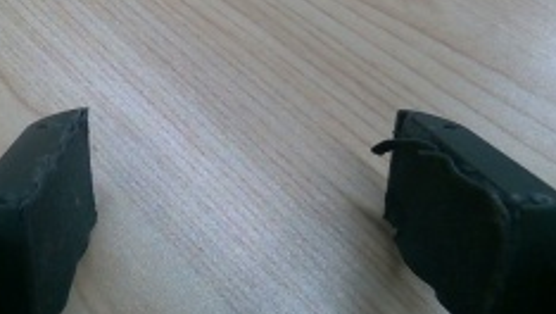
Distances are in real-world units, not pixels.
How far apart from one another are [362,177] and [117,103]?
57 millimetres

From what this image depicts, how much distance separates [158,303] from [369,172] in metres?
0.05

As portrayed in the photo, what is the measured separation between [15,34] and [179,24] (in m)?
0.04

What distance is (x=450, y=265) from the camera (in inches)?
3.17

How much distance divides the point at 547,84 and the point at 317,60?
55mm

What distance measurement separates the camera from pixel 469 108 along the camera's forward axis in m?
0.13

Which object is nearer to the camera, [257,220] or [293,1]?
[257,220]

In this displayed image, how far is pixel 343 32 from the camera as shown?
133 millimetres

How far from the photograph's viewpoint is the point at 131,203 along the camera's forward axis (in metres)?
0.10

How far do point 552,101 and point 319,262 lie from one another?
7.0 centimetres

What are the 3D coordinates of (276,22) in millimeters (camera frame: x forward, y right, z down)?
(131, 0, -34)

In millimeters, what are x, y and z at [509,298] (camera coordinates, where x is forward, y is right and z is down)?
(70, 28, 17)

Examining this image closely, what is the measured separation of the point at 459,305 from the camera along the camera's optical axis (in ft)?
0.26

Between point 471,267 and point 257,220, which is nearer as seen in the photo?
point 471,267

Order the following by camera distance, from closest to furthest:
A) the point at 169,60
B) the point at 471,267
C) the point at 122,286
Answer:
the point at 471,267
the point at 122,286
the point at 169,60

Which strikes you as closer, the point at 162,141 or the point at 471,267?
the point at 471,267

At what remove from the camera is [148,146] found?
0.11 meters

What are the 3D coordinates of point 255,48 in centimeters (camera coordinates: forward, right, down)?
(12.7, -0.6, -2.7)

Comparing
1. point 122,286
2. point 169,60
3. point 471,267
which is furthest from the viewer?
point 169,60

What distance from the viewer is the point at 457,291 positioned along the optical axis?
0.259 ft

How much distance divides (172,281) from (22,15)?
7.8 cm

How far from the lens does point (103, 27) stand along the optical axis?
0.12m

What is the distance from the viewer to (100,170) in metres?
0.11
